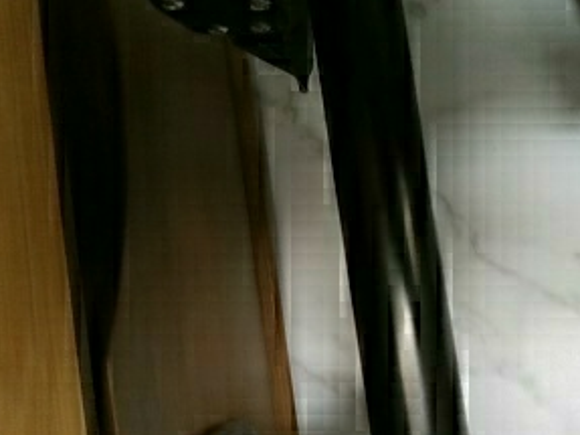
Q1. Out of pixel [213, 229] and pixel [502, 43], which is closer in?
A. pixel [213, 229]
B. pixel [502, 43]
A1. A

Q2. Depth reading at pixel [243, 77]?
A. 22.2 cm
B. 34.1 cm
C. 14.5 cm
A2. A

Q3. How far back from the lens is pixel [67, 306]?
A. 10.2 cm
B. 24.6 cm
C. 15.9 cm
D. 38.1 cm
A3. A

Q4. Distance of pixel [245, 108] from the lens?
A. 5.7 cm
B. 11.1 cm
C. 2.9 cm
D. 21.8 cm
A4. D

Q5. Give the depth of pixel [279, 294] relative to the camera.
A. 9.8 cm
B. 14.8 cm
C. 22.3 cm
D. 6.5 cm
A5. C

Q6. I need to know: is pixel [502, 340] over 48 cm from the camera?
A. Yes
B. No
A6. B

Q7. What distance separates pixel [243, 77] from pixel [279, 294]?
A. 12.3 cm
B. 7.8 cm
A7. B

